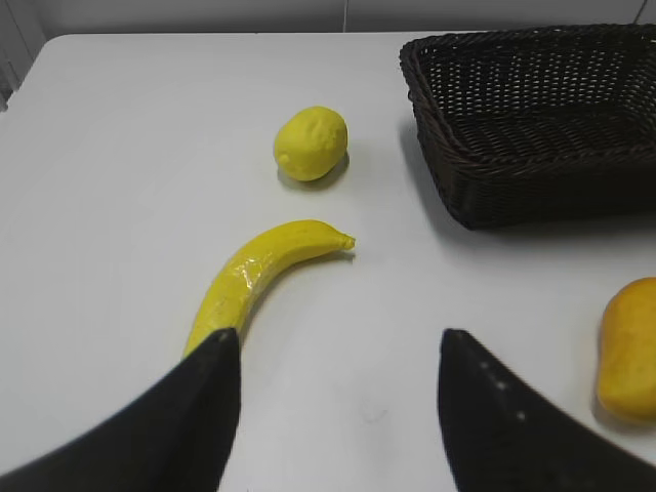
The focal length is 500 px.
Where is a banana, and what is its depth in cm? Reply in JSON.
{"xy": [261, 275], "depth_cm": 38.7}
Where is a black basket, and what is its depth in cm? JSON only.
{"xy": [533, 134], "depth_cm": 54.3}
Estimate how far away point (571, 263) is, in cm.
43.9
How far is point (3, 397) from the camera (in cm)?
35.0
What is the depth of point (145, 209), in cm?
47.0
